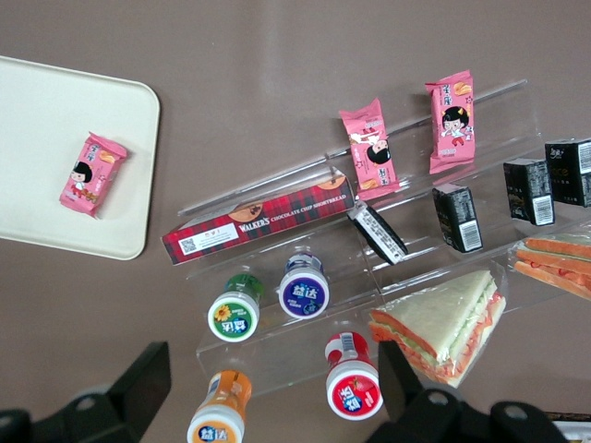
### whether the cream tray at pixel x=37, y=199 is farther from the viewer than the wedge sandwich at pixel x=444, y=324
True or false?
true

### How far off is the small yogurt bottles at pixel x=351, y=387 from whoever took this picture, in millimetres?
333 millimetres

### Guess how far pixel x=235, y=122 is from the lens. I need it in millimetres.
517 millimetres

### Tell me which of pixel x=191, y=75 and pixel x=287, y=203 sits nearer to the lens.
pixel x=287, y=203

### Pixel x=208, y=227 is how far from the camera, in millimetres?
432 millimetres

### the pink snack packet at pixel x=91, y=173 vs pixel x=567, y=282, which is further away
the pink snack packet at pixel x=91, y=173

